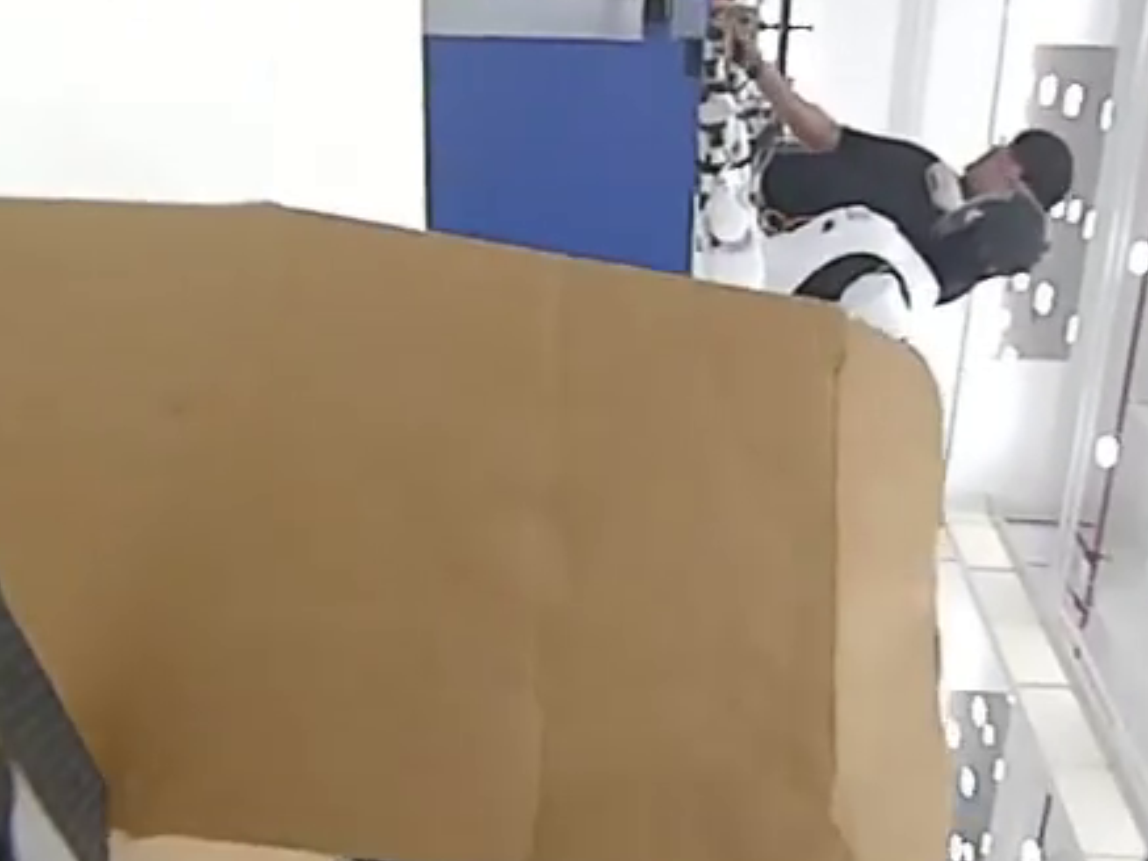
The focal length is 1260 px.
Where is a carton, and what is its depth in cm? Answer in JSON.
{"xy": [285, 507], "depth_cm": 14.6}
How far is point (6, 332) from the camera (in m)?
0.158
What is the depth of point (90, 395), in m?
0.153
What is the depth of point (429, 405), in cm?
15.1
